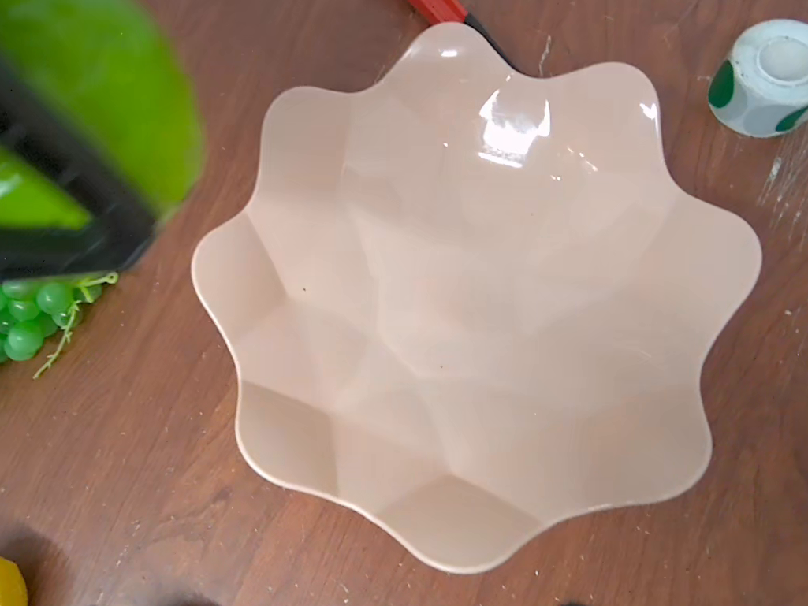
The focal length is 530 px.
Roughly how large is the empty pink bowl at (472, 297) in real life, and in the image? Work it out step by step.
True size ≈ 23.8 cm
Edges: (236, 387), (704, 202)
Size in the image = √((704 - 236)² + (387 - 202)²) = 503 px
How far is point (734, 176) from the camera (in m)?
0.309
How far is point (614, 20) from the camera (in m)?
0.352
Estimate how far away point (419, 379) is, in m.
0.298
